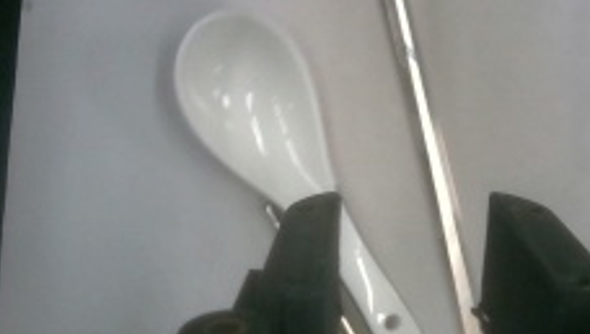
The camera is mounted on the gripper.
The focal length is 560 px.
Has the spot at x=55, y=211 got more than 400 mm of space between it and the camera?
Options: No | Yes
No
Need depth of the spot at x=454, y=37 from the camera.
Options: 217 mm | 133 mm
217 mm
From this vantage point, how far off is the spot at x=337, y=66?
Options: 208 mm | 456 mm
208 mm
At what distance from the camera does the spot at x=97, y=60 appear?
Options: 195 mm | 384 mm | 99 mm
195 mm
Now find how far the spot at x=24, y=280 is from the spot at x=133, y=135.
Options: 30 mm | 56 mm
56 mm
